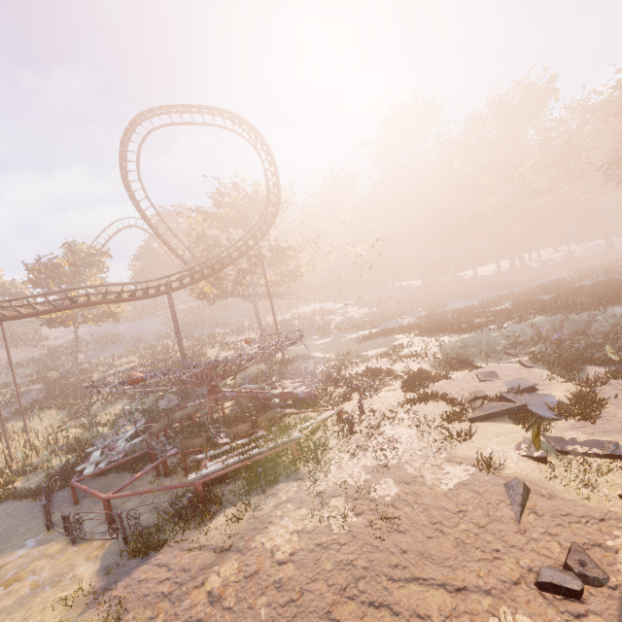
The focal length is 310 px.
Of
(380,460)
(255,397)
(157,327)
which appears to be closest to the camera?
(380,460)

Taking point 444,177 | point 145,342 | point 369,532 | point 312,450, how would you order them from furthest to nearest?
point 444,177, point 145,342, point 312,450, point 369,532

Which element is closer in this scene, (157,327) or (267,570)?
(267,570)

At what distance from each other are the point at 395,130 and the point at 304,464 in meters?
71.8

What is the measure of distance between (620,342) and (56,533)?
83.7 feet

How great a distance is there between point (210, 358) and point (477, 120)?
71.3 m

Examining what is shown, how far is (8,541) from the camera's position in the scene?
33.2 ft

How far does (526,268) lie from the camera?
7712cm

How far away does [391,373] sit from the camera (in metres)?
19.2

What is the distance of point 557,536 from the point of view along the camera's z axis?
6.04 metres

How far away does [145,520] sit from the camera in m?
9.52

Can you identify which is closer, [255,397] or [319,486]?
[319,486]

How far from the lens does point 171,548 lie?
770 cm

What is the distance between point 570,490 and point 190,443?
467 inches

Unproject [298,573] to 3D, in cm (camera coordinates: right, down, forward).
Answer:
(-24, 520, 615)

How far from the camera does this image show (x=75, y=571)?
7.96 meters

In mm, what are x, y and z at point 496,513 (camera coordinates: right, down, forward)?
(4135, 4525, 6945)

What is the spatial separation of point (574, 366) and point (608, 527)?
10.0 metres

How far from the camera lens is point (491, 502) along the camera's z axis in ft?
23.9

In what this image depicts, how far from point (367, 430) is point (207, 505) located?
6.04 metres

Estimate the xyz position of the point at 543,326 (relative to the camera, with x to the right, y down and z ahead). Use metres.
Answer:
(16.24, 1.05, 21.70)

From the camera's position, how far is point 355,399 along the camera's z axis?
1575cm
